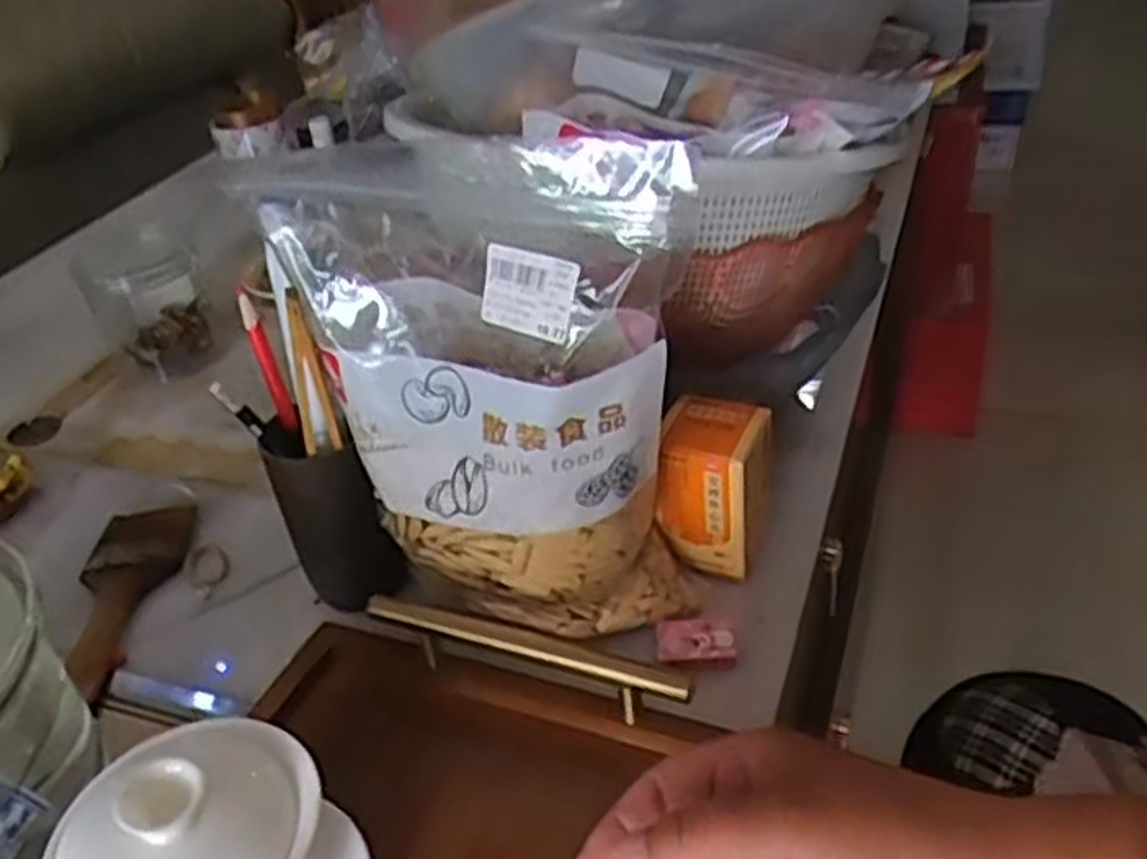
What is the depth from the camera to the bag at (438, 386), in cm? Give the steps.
Edge pixels: (491, 138), (494, 618)
Real size across the line of sight: about 20.9 cm
Size in the image = sqrt((494 - 491)^2 + (618 - 138)^2) = 480 px
Focal length: about 1000 px
Distance = focal length * real size / size in the image = 1000 * 20.9 / 480 = 43.5 cm
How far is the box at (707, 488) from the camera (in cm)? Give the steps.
Edge pixels: (721, 399), (706, 573)
Real size across the line of sight: about 8.8 cm
Size in the image = sqrt((721 - 706)^2 + (573 - 399)^2) = 175 px
Distance = focal length * real size / size in the image = 1000 * 8.8 / 175 = 50.3 cm
